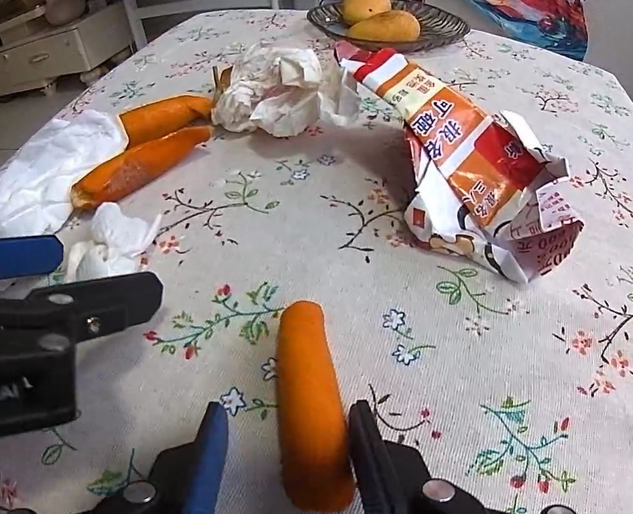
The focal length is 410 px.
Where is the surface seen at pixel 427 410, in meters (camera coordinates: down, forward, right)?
(0.048, 0.122, 0.036)

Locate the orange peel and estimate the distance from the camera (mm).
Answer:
(310, 404), 105 mm

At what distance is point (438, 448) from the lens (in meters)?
0.113

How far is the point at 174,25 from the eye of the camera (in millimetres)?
1444

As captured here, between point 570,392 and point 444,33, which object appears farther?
point 444,33

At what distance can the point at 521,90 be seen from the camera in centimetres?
28.2

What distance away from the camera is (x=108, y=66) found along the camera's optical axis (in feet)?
4.649

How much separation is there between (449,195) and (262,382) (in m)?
0.109

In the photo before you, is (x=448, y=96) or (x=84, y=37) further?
(x=84, y=37)

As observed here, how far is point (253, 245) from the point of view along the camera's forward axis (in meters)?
0.174

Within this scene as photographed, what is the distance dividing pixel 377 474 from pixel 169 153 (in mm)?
187

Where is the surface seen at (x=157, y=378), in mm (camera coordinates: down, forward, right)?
(42, 132, -55)

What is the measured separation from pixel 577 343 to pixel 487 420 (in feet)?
0.176

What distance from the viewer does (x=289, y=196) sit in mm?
195

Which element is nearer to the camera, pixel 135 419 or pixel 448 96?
pixel 135 419

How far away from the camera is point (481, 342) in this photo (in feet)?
0.453

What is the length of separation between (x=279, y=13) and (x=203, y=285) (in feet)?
1.234

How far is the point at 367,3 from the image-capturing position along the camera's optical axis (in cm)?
34.8
